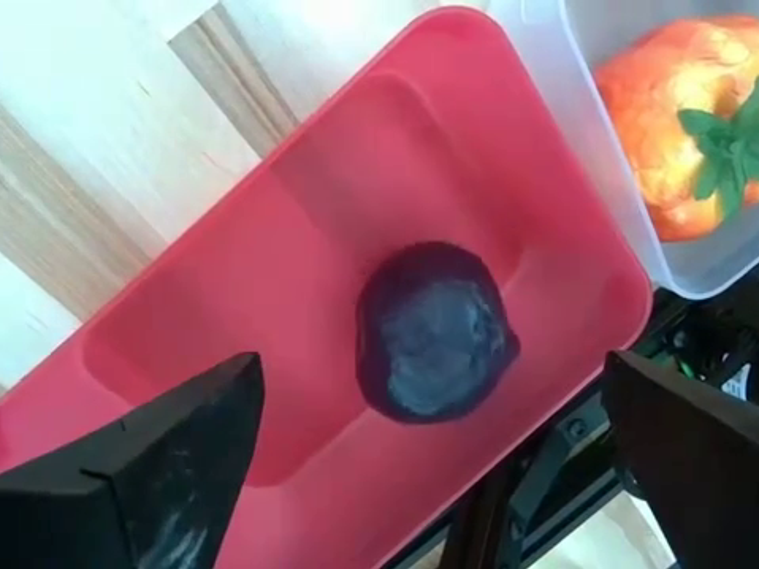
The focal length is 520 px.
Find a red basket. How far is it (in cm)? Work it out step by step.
Location: (270, 238)
Endpoints: (198, 220), (454, 500)
Apparent size = √((454 − 198)² + (500 − 220)²) = 379 px
Actual size ≈ 13.5 cm
Depth = focal length × actual size ÷ apparent size = 520 × 13.5 ÷ 379 = 18.5 cm
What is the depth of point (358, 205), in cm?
20.3
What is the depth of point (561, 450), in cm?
23.7
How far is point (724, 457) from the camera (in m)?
0.073
